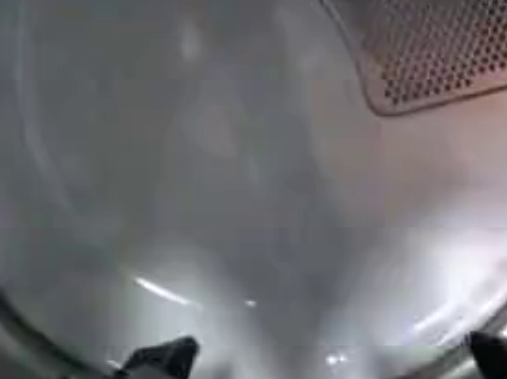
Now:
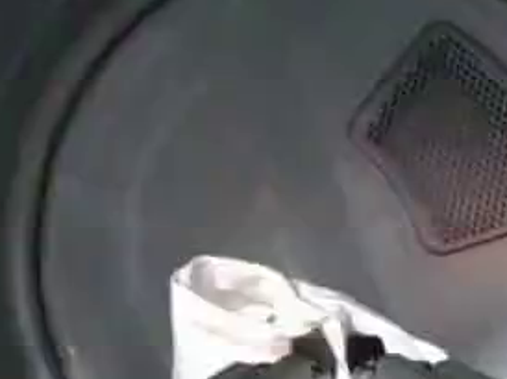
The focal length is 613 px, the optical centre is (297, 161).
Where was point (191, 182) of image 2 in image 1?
[97, 12]
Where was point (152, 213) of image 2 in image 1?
[48, 48]
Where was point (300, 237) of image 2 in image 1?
[229, 87]
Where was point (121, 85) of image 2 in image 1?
out of view
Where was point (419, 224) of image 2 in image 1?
[366, 80]
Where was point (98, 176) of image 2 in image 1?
out of view
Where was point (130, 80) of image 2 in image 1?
out of view
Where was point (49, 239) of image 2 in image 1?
out of view
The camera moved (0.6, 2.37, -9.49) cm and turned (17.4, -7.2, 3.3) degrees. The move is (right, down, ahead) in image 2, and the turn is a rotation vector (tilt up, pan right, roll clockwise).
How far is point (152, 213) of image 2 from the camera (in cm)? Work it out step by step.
Same point in image 1: (48, 48)
Lens distortion: small
Without the rotation = (48, 48) rotated by (-17.4, 7.2, -3.3) degrees = (135, 248)
Disparity in y = 248 - 213 = 35 px
Pixels from centre = 248 - 161 = 87 px
Depth = (focal length * move down - pixels from centre * move ahead) / disparity = (613 * 2.37 - 87 * (-9.49)) / 35 = (1452.81 - (-825.63)) / 35 = 2278.44 / 35 = 65.1 cm
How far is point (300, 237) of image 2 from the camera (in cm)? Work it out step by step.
Same point in image 1: (229, 87)
Lens distortion: small
Without the rotation = (229, 87) rotated by (-17.4, 7.2, -3.3) degrees = (308, 277)
Disparity in y = 277 - 237 = 40 px
Pixels from centre = 277 - 161 = 116 px
Depth = (focal length * move down - pixels from centre * move ahead) / disparity = (613 * 2.37 - 116 * (-9.49)) / 40 = (1452.81 - (-1100.84)) / 40 = 2553.65 / 40 = 63.8 cm
